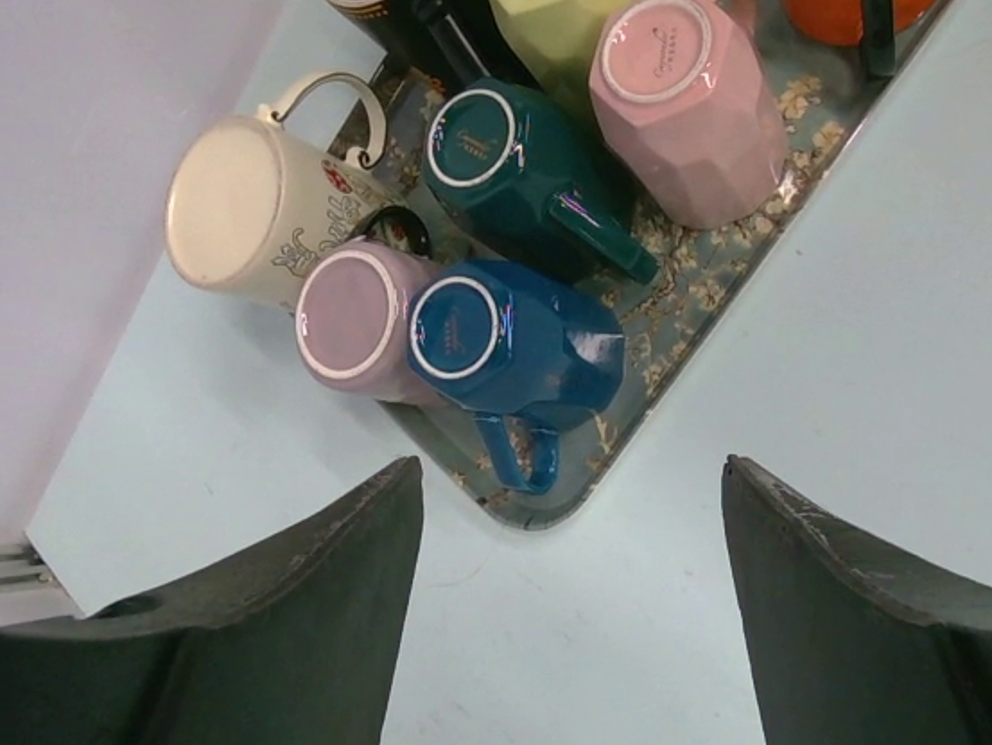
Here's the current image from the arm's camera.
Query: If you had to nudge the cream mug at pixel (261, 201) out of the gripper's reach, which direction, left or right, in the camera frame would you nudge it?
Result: left
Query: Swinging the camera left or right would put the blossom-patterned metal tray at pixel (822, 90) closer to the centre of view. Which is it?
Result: right
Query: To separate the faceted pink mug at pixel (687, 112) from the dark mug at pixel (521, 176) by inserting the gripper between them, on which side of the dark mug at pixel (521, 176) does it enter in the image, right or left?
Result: right
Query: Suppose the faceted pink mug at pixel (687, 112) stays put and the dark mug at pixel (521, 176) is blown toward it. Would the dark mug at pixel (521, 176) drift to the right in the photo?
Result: yes
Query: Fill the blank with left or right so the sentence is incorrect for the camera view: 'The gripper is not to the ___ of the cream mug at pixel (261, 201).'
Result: right
